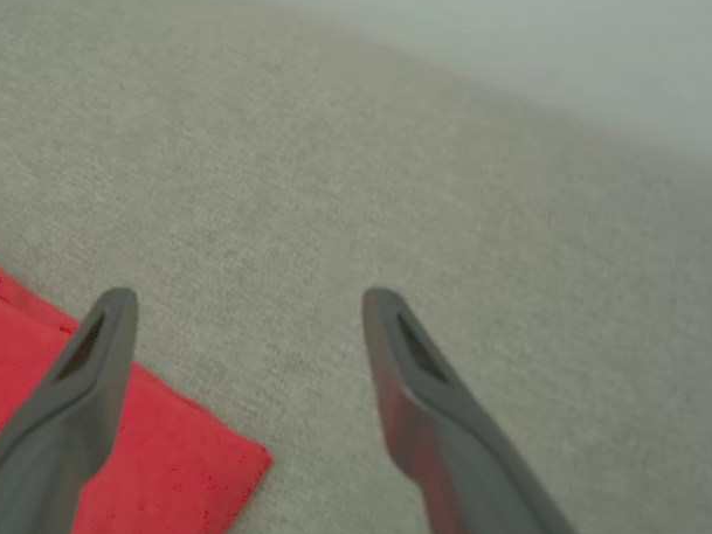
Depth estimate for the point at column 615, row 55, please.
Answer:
about 0.519 m
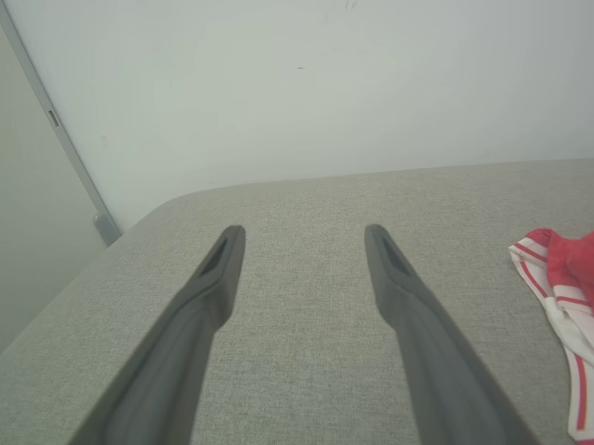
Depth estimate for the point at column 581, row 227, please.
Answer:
about 0.272 m
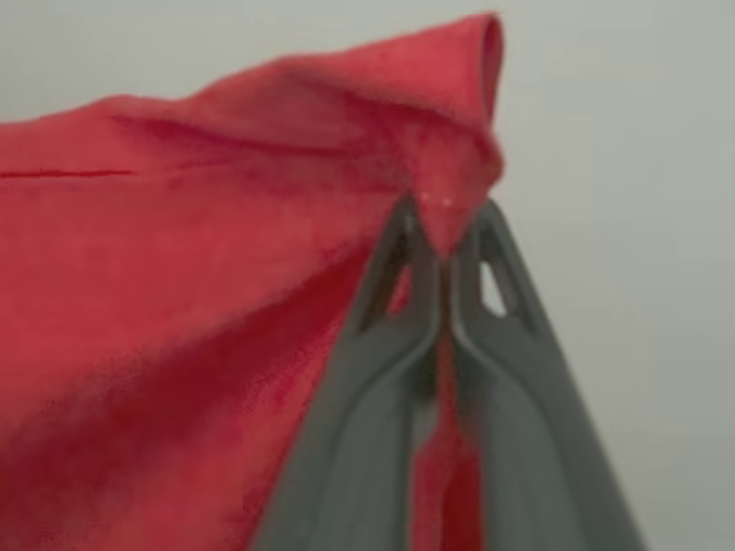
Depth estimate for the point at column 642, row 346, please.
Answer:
about 0.332 m
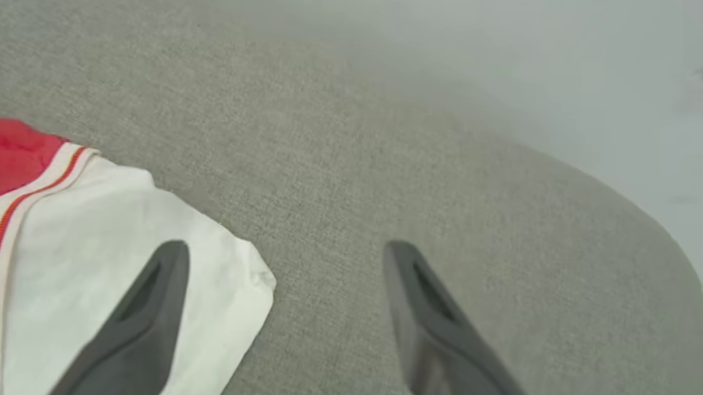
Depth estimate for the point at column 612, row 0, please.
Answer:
about 0.431 m
